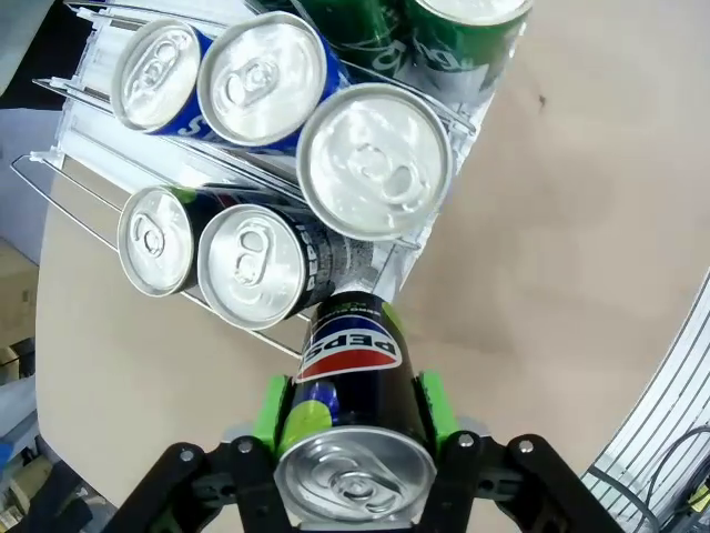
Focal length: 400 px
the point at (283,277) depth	161 millimetres
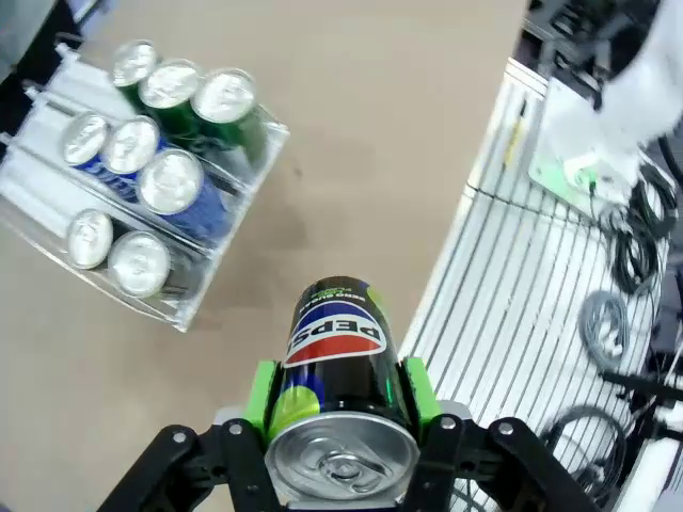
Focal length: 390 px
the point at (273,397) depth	128 millimetres
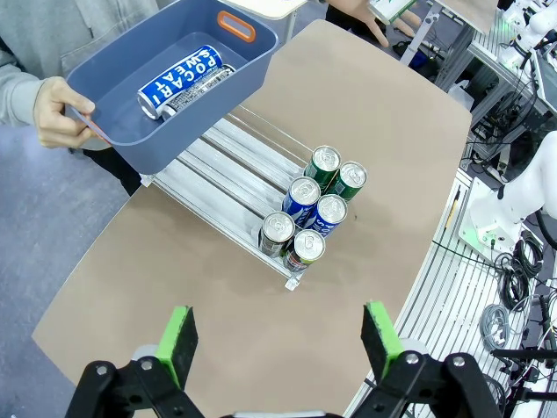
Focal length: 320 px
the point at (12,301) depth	1189 millimetres
